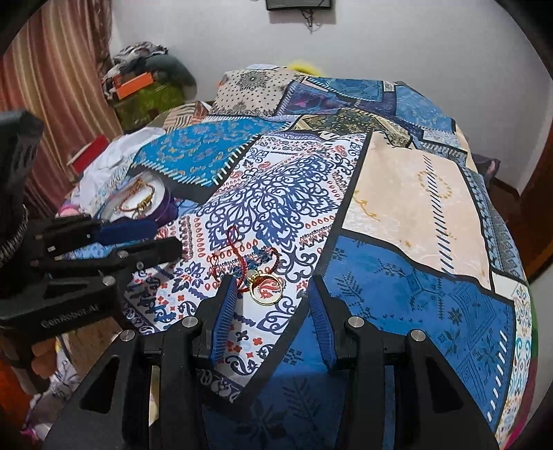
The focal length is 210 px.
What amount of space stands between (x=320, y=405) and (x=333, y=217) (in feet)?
0.421

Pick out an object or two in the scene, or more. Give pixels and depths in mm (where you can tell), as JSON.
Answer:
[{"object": "red-and-blue corded bracelet", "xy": [249, 261]}, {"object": "tin", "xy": [168, 208], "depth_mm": 215}, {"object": "gold ring", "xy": [266, 289]}, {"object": "striped curtain", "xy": [59, 87]}]

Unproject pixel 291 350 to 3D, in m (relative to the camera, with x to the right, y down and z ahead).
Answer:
(0.011, 0.059, 0.092)

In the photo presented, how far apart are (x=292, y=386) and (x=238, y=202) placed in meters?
0.140

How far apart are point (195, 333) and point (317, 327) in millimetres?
57

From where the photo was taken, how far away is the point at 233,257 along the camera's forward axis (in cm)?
14.7

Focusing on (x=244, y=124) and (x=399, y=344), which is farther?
(x=244, y=124)

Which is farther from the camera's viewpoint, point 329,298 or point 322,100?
point 322,100

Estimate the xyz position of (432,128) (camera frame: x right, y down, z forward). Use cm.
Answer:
(44.7, -27.3, 40.7)

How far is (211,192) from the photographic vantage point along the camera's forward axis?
0.839 ft

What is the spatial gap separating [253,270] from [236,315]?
0.110 feet

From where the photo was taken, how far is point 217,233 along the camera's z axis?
0.163 meters

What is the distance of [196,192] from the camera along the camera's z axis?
26.0 centimetres

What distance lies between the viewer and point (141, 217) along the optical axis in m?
0.200

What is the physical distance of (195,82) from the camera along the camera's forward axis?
1.382 metres

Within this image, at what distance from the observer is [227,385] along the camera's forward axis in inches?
3.00

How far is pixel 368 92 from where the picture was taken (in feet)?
1.828

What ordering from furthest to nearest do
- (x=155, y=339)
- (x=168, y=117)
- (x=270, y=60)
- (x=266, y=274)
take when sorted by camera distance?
(x=270, y=60), (x=168, y=117), (x=266, y=274), (x=155, y=339)
